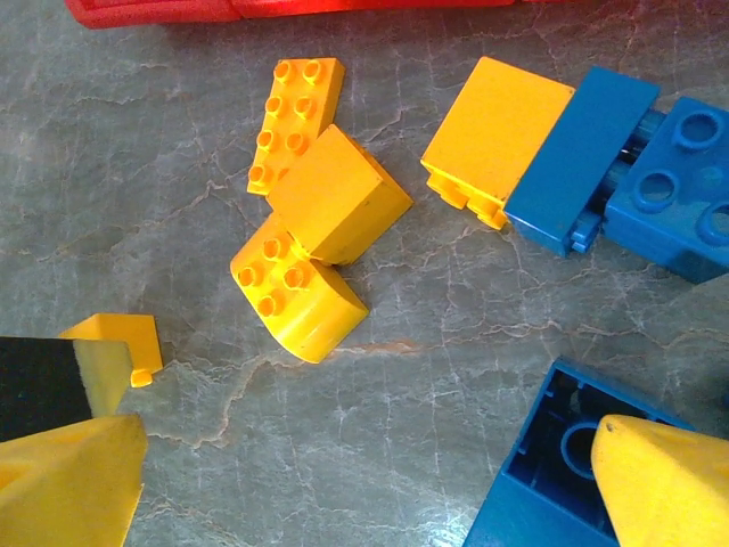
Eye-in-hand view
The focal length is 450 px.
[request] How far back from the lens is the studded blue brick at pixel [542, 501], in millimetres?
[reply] That's 117 mm.
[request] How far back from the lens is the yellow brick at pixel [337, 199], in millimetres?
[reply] That's 156 mm.
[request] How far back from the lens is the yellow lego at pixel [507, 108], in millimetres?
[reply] That's 134 mm.
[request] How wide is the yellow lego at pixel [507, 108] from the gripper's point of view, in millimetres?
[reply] Close to 31 mm.
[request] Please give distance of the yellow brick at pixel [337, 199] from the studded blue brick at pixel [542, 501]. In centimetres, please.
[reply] They're about 11.0 cm apart.
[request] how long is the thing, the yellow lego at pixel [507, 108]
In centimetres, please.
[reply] My estimate is 4.7 cm.
